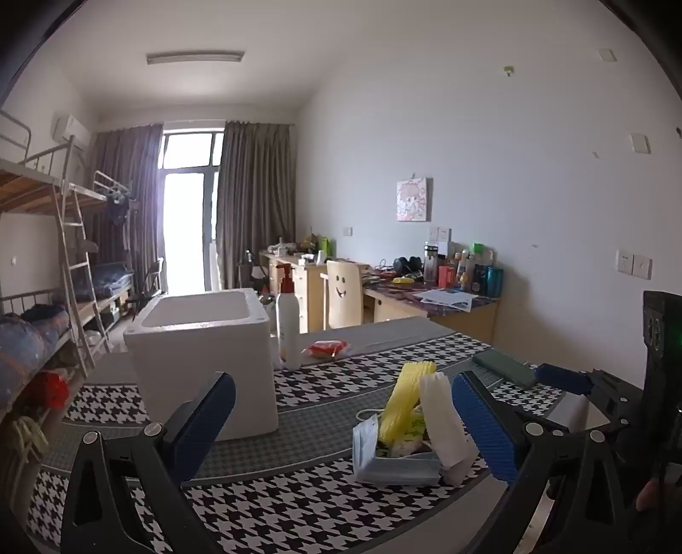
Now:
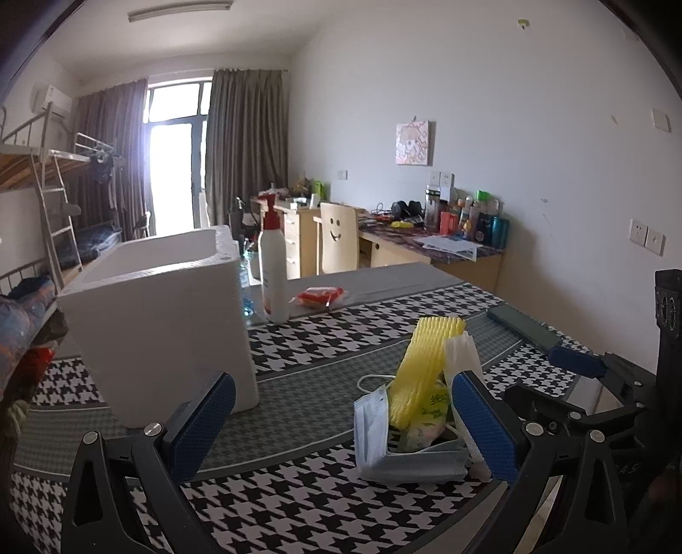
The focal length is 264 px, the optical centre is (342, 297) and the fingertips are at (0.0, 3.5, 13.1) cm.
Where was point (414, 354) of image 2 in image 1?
[399, 390]
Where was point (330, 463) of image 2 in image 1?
[333, 471]
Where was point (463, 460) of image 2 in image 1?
[436, 468]
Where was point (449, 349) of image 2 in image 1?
[422, 384]
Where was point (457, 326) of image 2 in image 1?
[429, 367]
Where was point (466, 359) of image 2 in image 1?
[436, 392]
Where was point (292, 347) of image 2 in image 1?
[304, 388]
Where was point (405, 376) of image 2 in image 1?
[391, 406]
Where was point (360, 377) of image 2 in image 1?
[359, 411]
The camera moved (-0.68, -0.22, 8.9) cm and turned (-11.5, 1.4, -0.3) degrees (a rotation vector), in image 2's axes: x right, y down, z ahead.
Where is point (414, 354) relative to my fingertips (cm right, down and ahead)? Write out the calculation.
Same point in image 1: (399, 390)
Lens distortion: small
Corrected for the turn = (399, 390) rotated by (11.5, -1.4, 0.3) degrees = (389, 334)
Shift in x = 389 - 414 = -25 px
Pixels from centre = 389 - 342 = 47 px
Depth = (focal length * move right - pixels from centre * move ahead) / shift = (264 * (-0.68) - 47 * 8.9) / (-25) = (-179.52 - 418.3) / (-25) = -597.82 / (-25) = 23.9 cm
Right of the camera: about 6.8 cm
Down from the camera: about 5.4 cm
From the fingertips = (right, down, depth) - fingertips = (6.8, 5.4, 23.9) - (0.0, 3.5, 13.1) = (6.8, 1.9, 10.8) cm
Between the fingers? no
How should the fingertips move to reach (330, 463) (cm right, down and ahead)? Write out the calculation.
Same point in image 1: (333, 471)
Lens distortion: too large to triangulate
Depth by eye: about 19.9 cm
Right of the camera: about -1.1 cm
Down from the camera: about 14.7 cm
From the fingertips = (right, down, depth) - fingertips = (-1.1, 14.7, 19.9) - (0.0, 3.5, 13.1) = (-1.1, 11.2, 6.8) cm
Between the fingers? no
